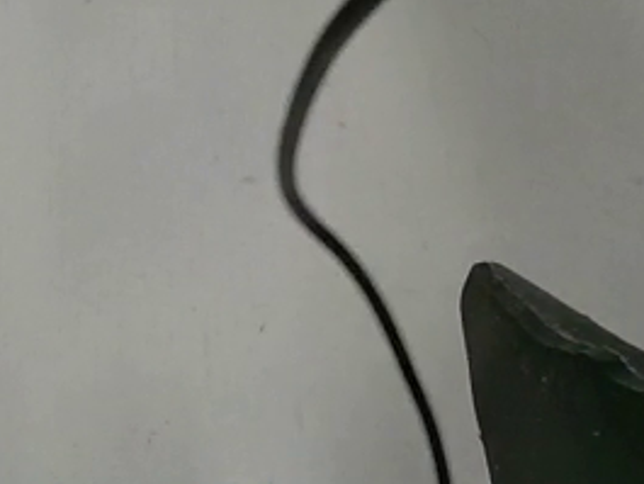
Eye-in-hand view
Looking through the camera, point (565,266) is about 0.35 meters away.
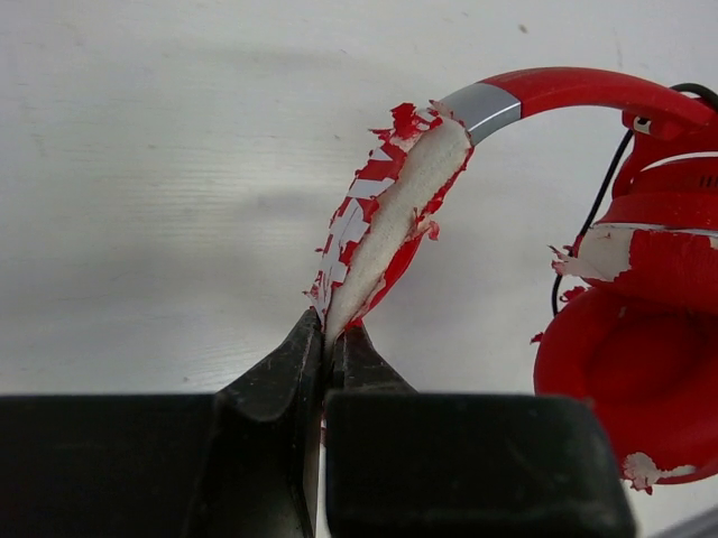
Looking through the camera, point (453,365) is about 0.34 meters away.
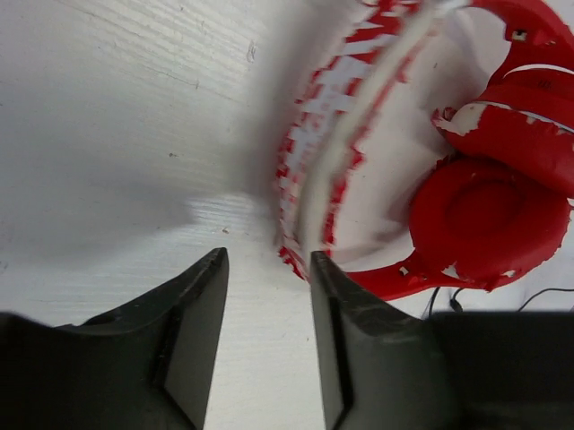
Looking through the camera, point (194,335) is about 0.11 meters away.
